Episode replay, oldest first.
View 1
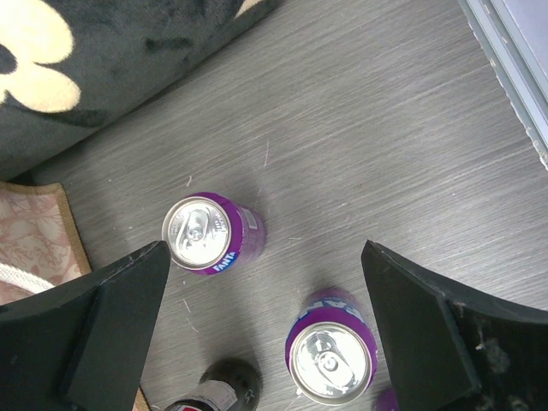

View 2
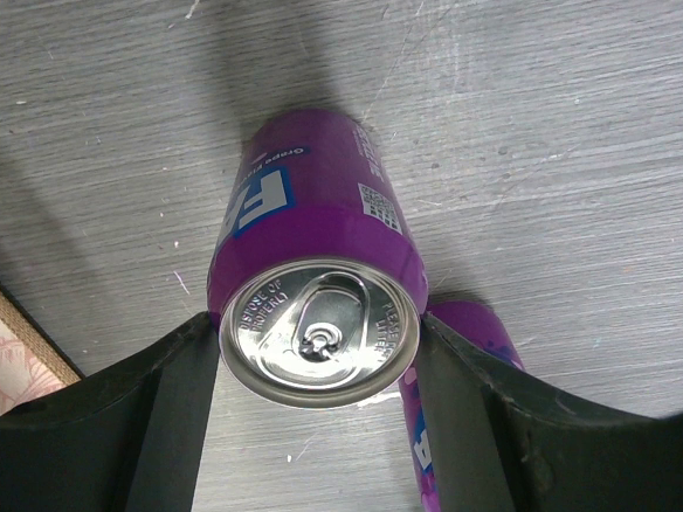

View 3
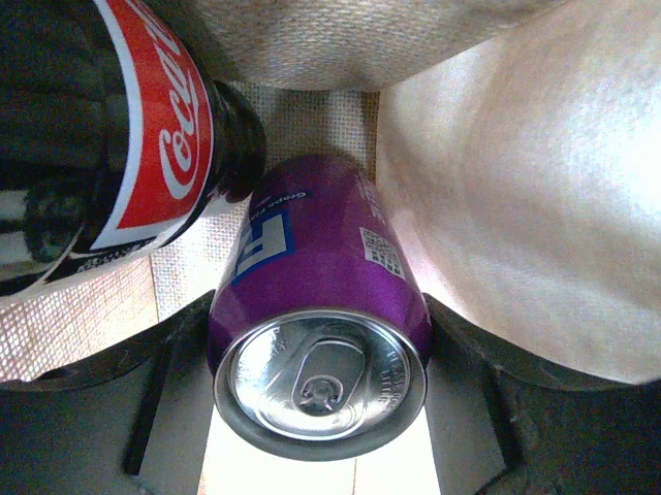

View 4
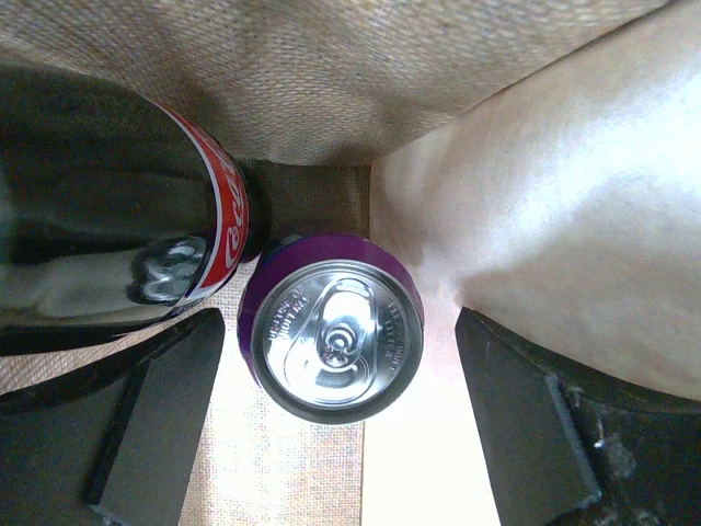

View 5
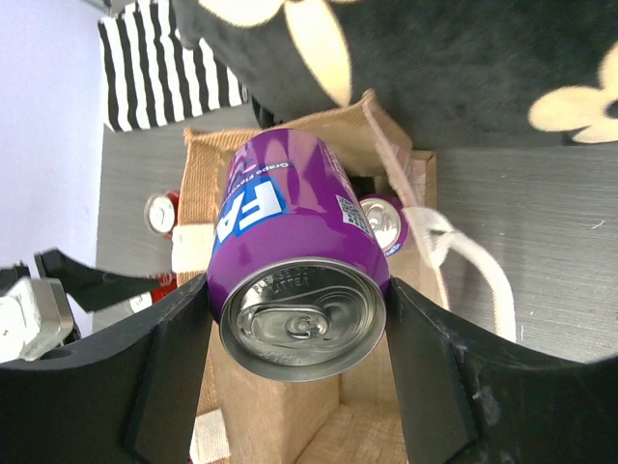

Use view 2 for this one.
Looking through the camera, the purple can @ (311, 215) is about 12.0 cm away.
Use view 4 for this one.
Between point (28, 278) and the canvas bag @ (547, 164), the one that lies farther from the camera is the canvas bag @ (547, 164).
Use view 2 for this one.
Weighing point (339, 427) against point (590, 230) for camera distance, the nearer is point (590, 230).
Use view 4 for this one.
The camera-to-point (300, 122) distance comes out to 14.0 cm.
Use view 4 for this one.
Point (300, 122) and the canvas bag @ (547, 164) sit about 8.1 cm from each other.
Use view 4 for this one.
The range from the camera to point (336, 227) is 21.8 cm.
